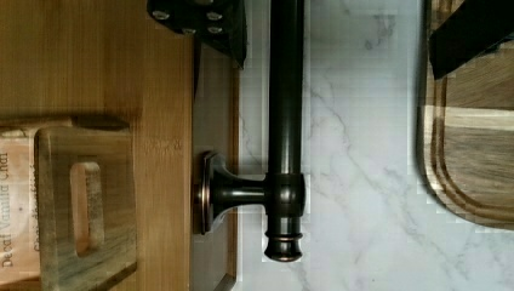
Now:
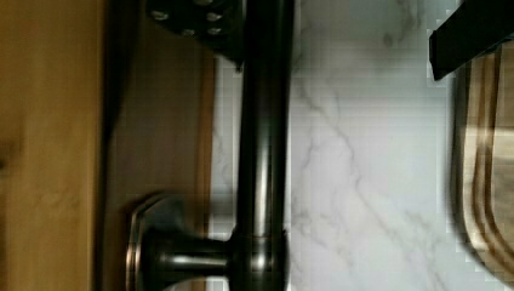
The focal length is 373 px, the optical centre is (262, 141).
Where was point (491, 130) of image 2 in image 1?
[443, 108]
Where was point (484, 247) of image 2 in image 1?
[440, 188]
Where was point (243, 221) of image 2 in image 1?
[273, 164]
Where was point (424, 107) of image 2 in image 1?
[396, 92]
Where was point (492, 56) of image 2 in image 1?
hidden
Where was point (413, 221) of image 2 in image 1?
[390, 175]
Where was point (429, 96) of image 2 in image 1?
[399, 86]
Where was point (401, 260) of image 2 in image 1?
[382, 204]
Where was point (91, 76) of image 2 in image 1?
[186, 69]
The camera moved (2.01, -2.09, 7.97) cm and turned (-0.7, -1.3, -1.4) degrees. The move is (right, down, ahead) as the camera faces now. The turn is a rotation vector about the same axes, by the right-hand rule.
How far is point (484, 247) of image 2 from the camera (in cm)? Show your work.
In image 1: (440, 188)
Lens distortion: small
Corrected for the turn = (440, 188) rotated by (0.7, 1.3, 1.4) degrees = (449, 188)
Disparity in y = 188 - 247 = -59 px
Pixels from centre = 188 - 141 = 47 px
Depth = (focal length * move down - pixels from centre * move ahead) / disparity = (373 * (-2.09) - 47 * 7.97) / (-59) = (-779.57 - 374.59) / (-59) = -1154.16 / (-59) = 19.6 cm
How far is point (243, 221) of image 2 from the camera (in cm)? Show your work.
In image 1: (273, 164)
Lens distortion: small
Corrected for the turn = (273, 164) rotated by (0.7, 1.3, 1.4) degrees = (281, 160)
Disparity in y = 160 - 221 = -61 px
Pixels from centre = 160 - 141 = 19 px
Depth = (focal length * move down - pixels from centre * move ahead) / disparity = (373 * (-2.09) - 19 * 7.97) / (-61) = (-779.57 - 151.43) / (-61) = -931 / (-61) = 15.3 cm
